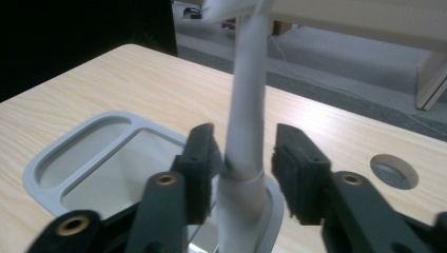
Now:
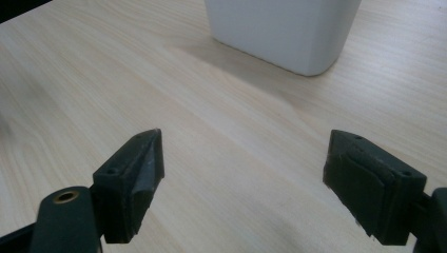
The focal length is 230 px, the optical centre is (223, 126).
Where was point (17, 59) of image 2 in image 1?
out of view
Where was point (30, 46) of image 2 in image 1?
out of view
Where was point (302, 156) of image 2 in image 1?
out of view
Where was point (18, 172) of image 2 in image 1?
out of view
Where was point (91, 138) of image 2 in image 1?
out of view
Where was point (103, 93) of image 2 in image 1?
out of view
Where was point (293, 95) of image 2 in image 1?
out of view
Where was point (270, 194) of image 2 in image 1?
out of view
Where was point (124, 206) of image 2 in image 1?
on the gripper
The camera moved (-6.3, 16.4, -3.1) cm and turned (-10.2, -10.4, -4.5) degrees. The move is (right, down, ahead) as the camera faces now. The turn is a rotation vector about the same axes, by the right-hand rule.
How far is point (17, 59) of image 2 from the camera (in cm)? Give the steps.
In image 1: out of view, so can't triangulate
Depth by eye ≈ 29.8 cm
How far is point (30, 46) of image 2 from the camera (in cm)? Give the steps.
In image 1: out of view, so can't triangulate
Depth by eye ≈ 31.3 cm
